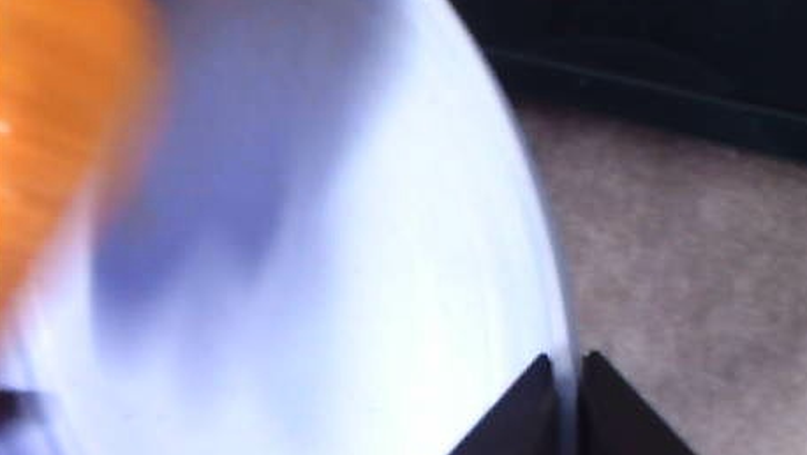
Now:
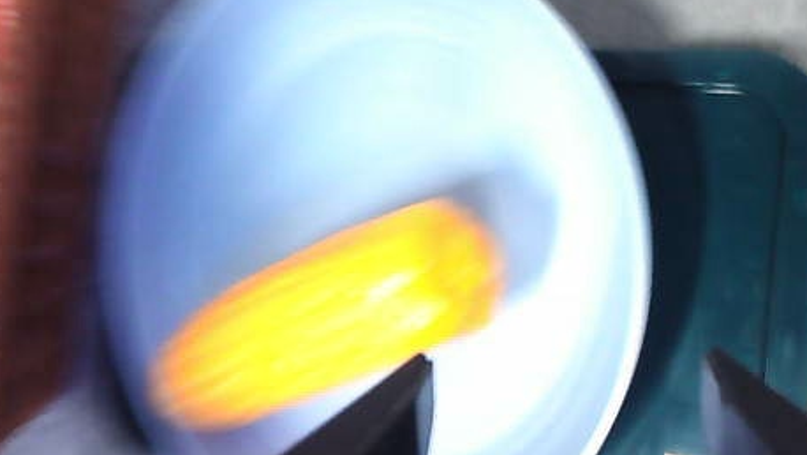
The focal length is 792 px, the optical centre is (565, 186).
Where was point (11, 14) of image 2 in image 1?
out of view
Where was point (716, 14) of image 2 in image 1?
out of view
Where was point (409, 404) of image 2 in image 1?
on the gripper
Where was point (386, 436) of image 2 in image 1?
on the gripper
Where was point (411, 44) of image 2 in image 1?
out of view
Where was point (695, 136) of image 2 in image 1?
out of view
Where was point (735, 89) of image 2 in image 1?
out of view
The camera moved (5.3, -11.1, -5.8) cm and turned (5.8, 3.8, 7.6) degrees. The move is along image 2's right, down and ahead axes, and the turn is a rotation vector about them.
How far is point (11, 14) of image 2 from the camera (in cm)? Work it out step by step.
Match in image 1: out of view, so can't triangulate
Depth by eye ~ 27.2 cm
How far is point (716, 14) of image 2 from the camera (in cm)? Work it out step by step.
Match in image 1: out of view, so can't triangulate
Depth by eye ~ 23.7 cm
